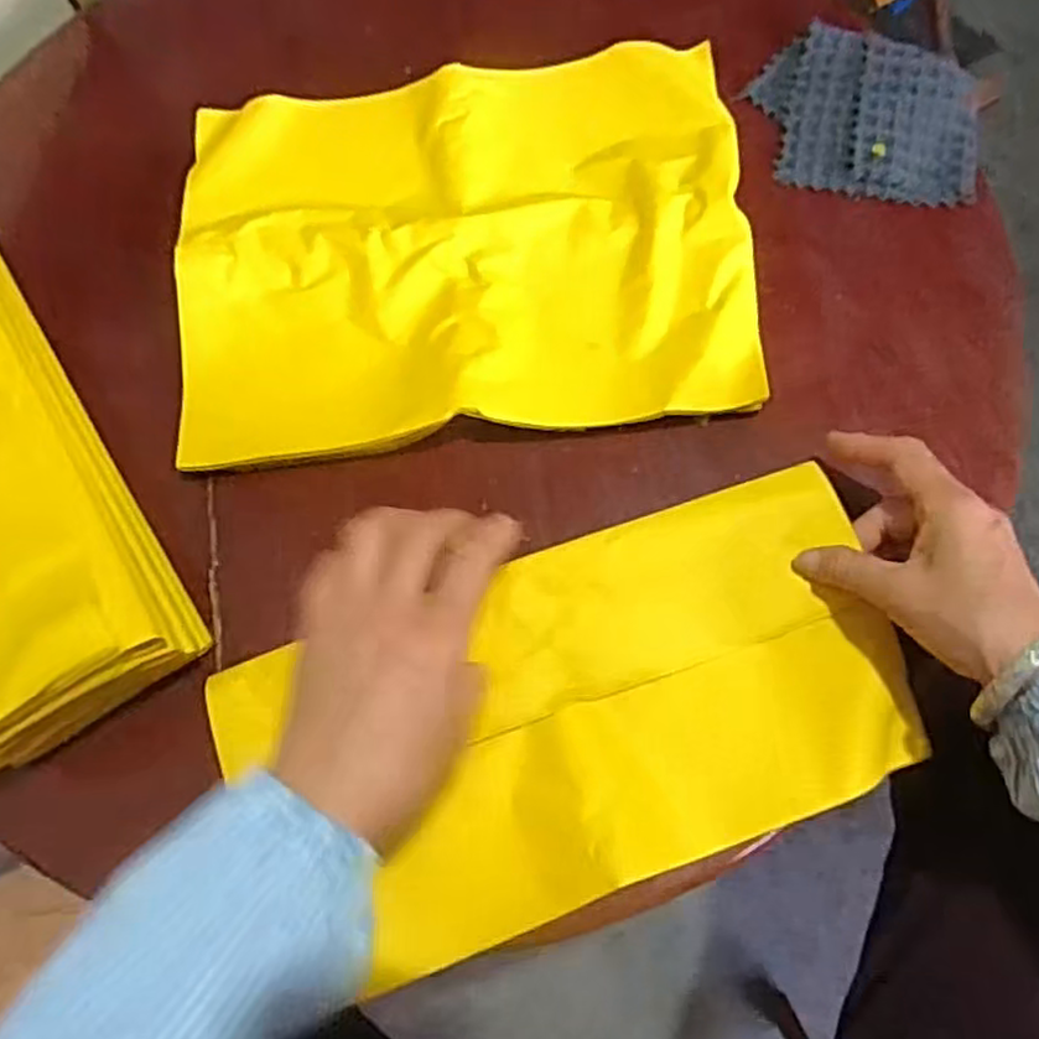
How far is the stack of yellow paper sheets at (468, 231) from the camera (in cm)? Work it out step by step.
Endpoints: (173, 282), (748, 220)
Actual span: about 35.7 cm
Apparent span = sqrt((748 - 173)^2 + (282 - 220)^2) = 578 px
Focal length: about 820 px
Depth = focal length * actual span / apparent span = 820 * 35.7 / 578 = 50.6 cm
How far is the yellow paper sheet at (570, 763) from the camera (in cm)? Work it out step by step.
Endpoints: (220, 773), (853, 526)
Actual span: about 35.4 cm
Apparent span = sqrt((853 - 220)^2 + (773 - 526)^2) = 679 px
Depth = focal length * actual span / apparent span = 820 * 35.4 / 679 = 42.8 cm
